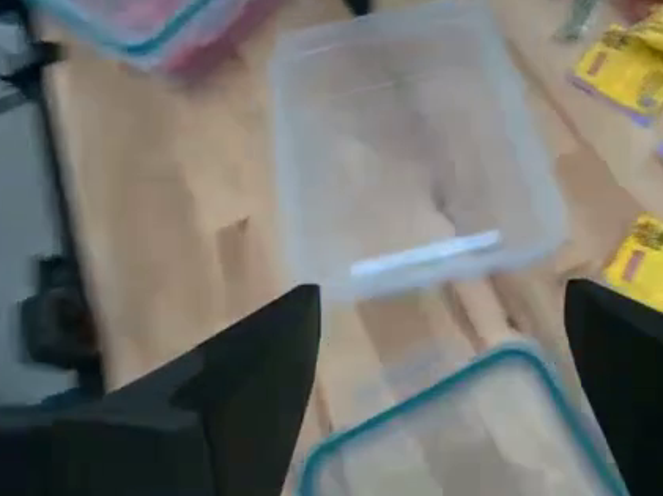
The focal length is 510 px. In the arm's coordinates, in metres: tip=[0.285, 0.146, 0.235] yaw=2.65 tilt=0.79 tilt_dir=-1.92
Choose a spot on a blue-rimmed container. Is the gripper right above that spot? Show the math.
Blue-rimmed container: pixel (451, 422)
Spot straight below the gripper: (475, 401)
Error right in the image ≈ -0.016 m
Error up in the image ≈ -0.013 m
Image right, in the arm's axes = (cos(yaw), sin(yaw)) = (cos(2.65), sin(2.65)) = (-0.882, 0.472)
Image up, in the arm's axes = (-sin(yaw), cos(yaw)) = (-0.472, -0.882)
Move = error right * image right + error up * image up = -0.016 * (-0.882, 0.472) + (-0.013) * (-0.472, -0.882) = (0.020, 0.004) m
Target = tip + move = (0.285, 0.146) + (0.020, 0.004) = (0.305, 0.150) m
Length of the move = sqrt(0.020^2 + 0.004^2) = 0.02040 m
Lined up (within 0.02 m)? 0.02040 >= 0.02, so no
